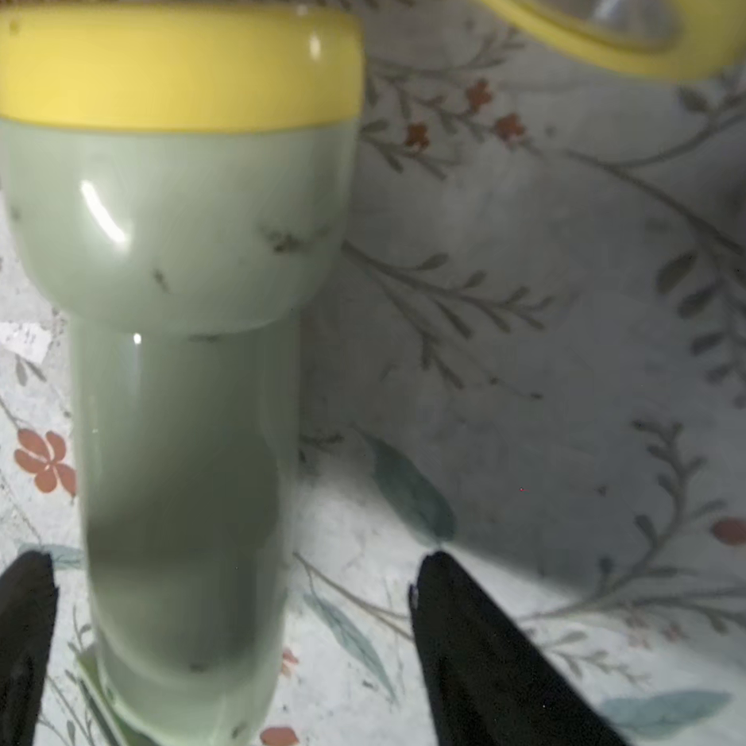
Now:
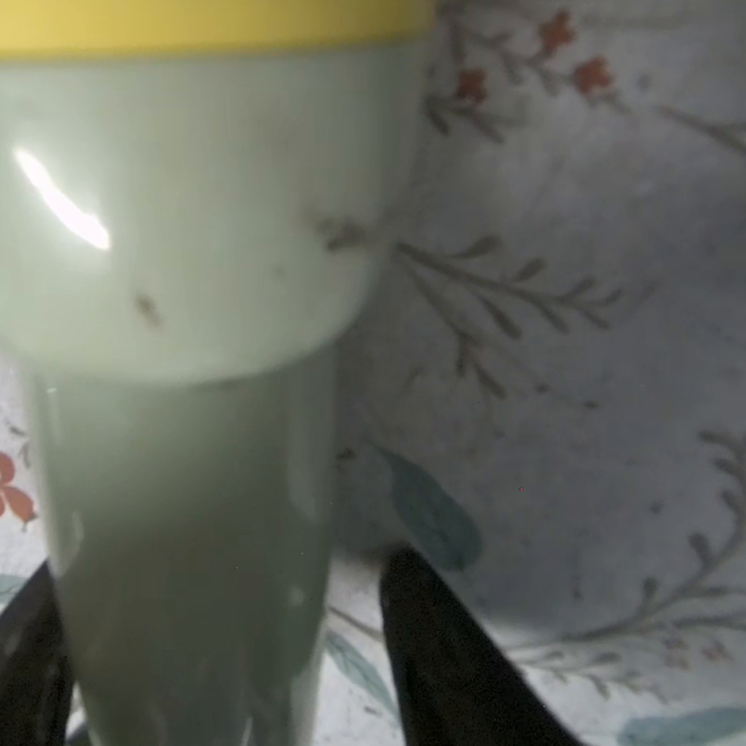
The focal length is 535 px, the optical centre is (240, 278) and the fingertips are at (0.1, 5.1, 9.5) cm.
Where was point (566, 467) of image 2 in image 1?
[521, 451]
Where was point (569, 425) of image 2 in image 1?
[519, 413]
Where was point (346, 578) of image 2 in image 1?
[338, 551]
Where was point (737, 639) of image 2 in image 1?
[691, 620]
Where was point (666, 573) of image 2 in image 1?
[619, 552]
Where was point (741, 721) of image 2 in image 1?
[707, 705]
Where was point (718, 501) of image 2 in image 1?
[656, 485]
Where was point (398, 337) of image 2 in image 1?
[373, 336]
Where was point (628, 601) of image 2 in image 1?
[588, 579]
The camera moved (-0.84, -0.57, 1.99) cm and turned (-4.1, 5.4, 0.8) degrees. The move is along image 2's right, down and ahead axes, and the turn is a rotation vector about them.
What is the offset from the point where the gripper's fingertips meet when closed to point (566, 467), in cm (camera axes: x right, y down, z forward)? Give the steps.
Same point in image 1: (521, 451)
Lens distortion: small
With the camera's turn undone = (521, 451) rotated by (4.1, -5.4, -0.8) degrees = (457, 400)
Parallax in x = 457 - 566 = -109 px
Pixels from centre = 457 - 240 = 217 px
Depth = (focal length * move right - pixels from centre * move ahead) / parallax = (535 * (-0.84) - 217 * 1.99) / (-109) = (-449.4 - 431.83) / (-109) = -881.23 / (-109) = 8.1 cm
Right of the camera: about 5.0 cm
Down from the camera: about 2.7 cm
From the fingertips = (right, down, depth) - fingertips = (5.0, 2.7, 8.1) - (0.1, 5.1, 9.5) = (4.9, -2.4, -1.4) cm
Between the fingers? no
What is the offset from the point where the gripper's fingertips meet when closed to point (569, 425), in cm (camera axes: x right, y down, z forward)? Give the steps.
Same point in image 1: (519, 413)
Lens distortion: small
With the camera's turn undone = (519, 413) rotated by (4.1, -5.4, -0.8) degrees = (456, 365)
Parallax in x = 456 - 569 = -113 px
Pixels from centre = 456 - 240 = 216 px
Depth = (focal length * move right - pixels from centre * move ahead) / parallax = (535 * (-0.84) - 216 * 1.99) / (-113) = (-449.4 - 429.84) / (-113) = -879.24 / (-113) = 7.8 cm
Right of the camera = (x - centre x) * depth / focal length = (569 - 240) * 7.8 / 535 = 4.8 cm
Down from the camera = (y - centre y) * depth / focal length = (425 - 278) * 7.8 / 535 = 2.1 cm
From the fingertips = (right, down, depth) - fingertips = (4.8, 2.1, 7.8) - (0.1, 5.1, 9.5) = (4.7, -3.0, -1.7) cm
Between the fingers? no
